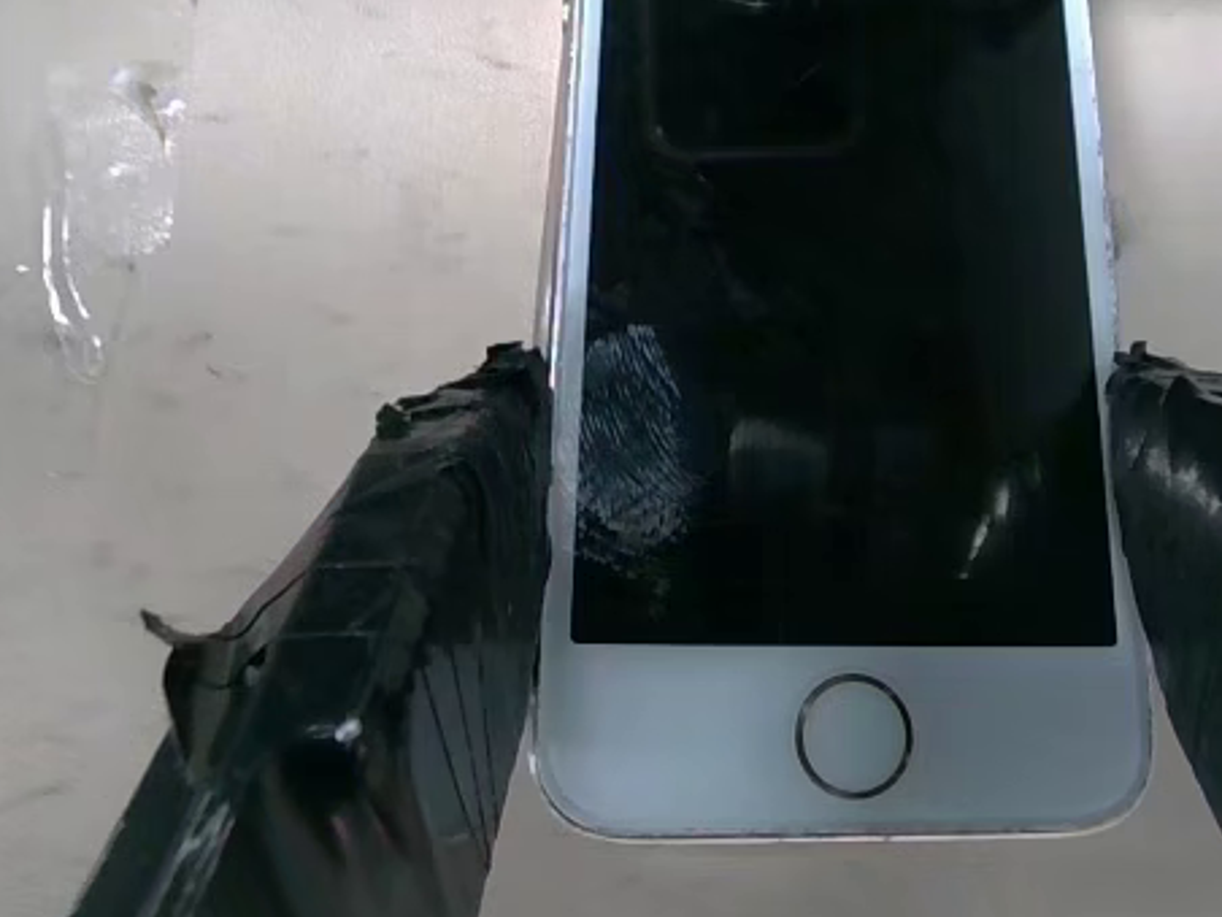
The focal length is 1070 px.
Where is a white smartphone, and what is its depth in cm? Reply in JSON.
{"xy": [839, 604], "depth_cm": 9.4}
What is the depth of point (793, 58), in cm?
10.8
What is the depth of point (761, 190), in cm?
10.4
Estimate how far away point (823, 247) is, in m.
0.103
